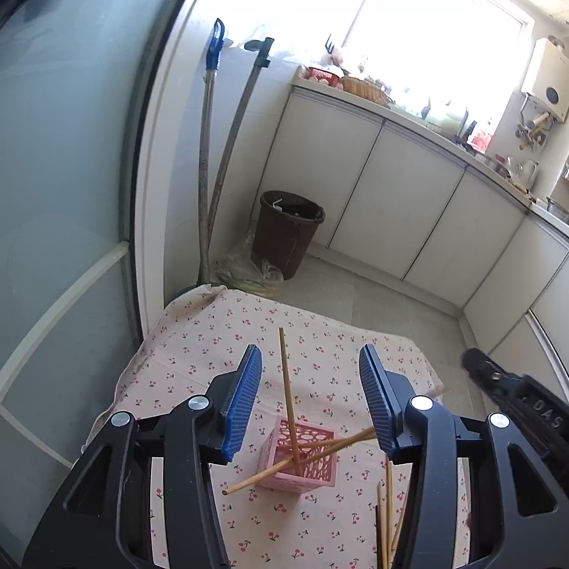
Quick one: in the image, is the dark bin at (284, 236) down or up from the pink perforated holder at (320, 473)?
up
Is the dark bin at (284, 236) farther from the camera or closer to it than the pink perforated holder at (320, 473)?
farther
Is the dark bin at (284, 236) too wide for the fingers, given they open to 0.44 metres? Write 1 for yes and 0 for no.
0
